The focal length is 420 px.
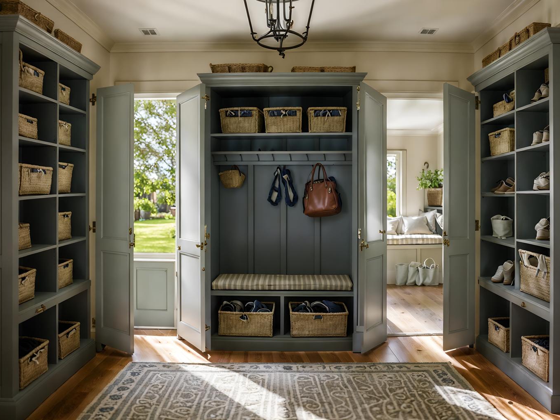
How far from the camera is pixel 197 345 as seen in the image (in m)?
3.68

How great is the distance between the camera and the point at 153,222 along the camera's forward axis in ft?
15.5

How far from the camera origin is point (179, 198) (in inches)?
152

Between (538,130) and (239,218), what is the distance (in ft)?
8.69

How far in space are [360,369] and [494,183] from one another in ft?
6.63

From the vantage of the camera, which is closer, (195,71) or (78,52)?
(78,52)

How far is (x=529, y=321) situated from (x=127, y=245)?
3.27 metres

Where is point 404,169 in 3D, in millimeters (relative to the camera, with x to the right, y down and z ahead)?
(2328, -757, 7895)

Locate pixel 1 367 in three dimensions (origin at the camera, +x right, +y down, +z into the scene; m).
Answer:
(-1.67, 0.94, 2.54)

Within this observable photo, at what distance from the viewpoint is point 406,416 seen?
258cm

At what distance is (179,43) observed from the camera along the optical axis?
4129mm

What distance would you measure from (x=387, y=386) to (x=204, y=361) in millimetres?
1466

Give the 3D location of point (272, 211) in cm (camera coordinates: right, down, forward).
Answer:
(-8, 1, 416)

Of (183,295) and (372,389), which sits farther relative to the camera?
(183,295)

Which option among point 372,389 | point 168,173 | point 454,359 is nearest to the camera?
point 372,389

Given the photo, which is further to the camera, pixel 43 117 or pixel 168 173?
pixel 168 173

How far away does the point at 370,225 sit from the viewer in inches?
145

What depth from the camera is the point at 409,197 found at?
787 cm

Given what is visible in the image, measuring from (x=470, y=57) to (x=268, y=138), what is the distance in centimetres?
215

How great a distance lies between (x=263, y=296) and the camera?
3.96 metres

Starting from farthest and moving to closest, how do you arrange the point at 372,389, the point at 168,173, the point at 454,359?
the point at 168,173 → the point at 454,359 → the point at 372,389

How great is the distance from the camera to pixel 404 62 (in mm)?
4127

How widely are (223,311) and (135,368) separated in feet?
2.82
